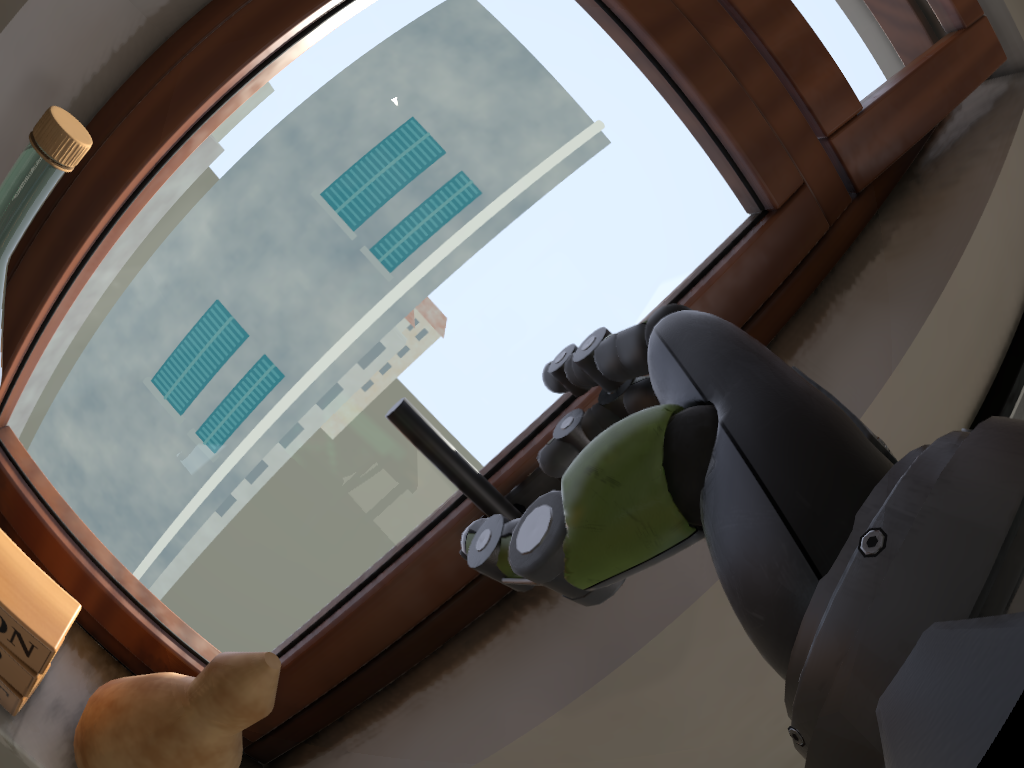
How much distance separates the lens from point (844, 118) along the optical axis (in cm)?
32.5

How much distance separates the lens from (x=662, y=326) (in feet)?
0.405

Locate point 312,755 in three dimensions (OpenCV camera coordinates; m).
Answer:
(-0.181, 0.338, 0.323)

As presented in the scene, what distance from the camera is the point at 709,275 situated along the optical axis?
1.122 ft

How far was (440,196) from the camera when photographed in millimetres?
4808

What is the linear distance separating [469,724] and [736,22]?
59.3 cm

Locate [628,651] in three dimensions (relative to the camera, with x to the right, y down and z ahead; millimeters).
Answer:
(64, 147, 233)

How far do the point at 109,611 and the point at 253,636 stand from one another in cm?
1512.3

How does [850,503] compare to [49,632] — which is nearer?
[850,503]

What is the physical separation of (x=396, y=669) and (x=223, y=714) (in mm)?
172

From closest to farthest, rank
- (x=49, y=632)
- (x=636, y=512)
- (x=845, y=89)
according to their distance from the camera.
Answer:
(x=636, y=512) < (x=49, y=632) < (x=845, y=89)

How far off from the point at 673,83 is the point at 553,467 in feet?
1.047

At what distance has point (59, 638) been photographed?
17.8 cm

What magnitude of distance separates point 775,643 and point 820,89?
1.530ft

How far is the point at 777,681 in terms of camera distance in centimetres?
26.5

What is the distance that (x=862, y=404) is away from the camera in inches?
9.38

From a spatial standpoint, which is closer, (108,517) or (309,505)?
(108,517)

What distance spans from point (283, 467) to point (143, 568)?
1769.9cm

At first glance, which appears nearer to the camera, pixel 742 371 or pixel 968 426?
pixel 742 371

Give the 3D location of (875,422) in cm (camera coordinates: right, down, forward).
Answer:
(22.1, 2.3, 23.6)

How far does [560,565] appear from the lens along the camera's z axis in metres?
0.101

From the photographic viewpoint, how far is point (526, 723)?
23.4cm

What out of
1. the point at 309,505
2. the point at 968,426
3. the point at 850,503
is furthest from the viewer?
the point at 309,505
